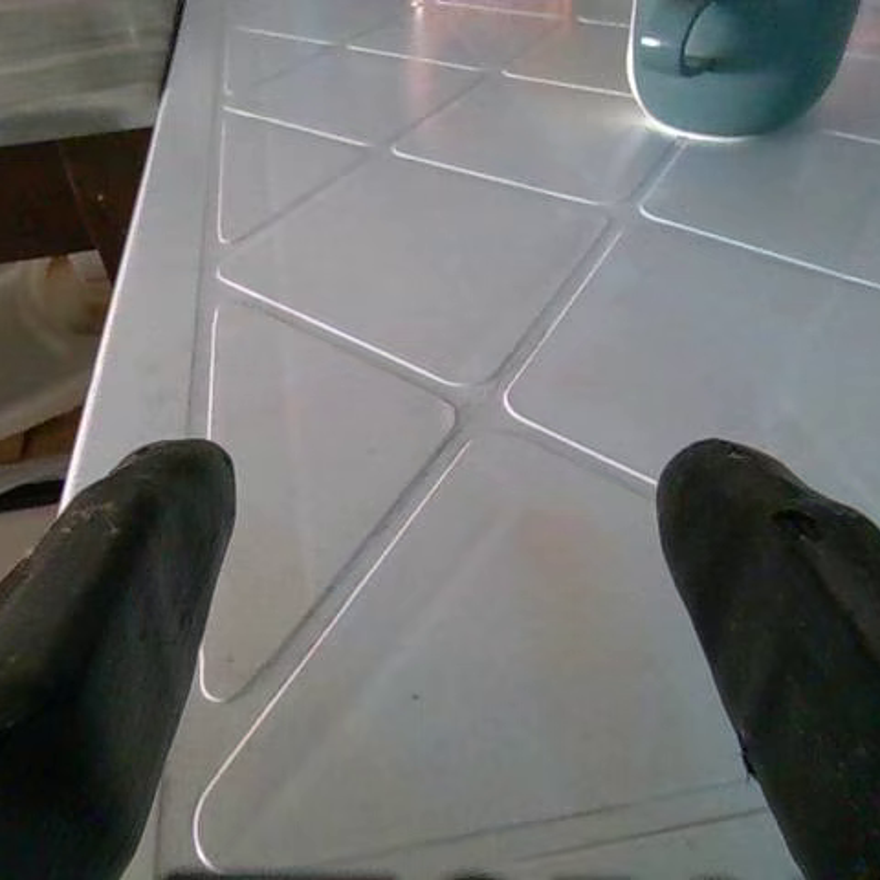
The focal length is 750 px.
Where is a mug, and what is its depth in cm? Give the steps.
Position in the image: (741, 55)
Edges: (629, 69), (836, 69)
Size in pixels = 836 − 629 = 207 px
Physical size ≈ 7.2 cm
Depth = focal length × physical size ÷ size in pixels = 750 × 7.2 ÷ 207 = 26.1 cm
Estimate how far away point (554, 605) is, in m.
0.125
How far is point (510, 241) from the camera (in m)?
0.223
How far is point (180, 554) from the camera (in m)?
0.082
